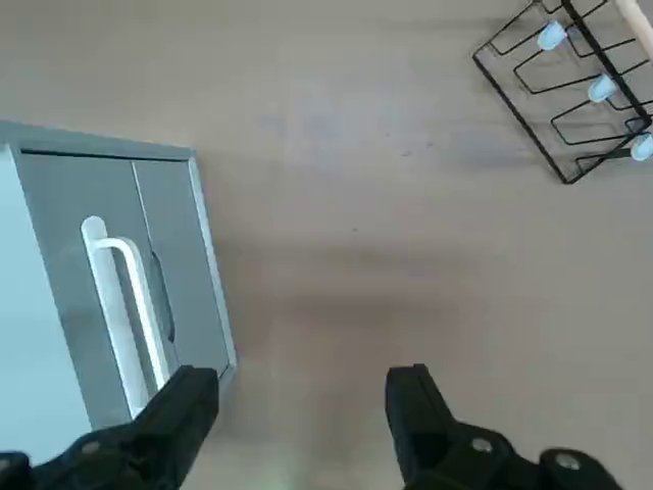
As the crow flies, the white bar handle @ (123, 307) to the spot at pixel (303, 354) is 326 millimeters.
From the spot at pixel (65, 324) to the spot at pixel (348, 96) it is 436 millimeters.
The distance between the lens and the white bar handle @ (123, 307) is 360 millimeters.
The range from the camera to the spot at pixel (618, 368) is 607 millimeters.
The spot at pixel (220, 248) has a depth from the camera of 601 millimeters.
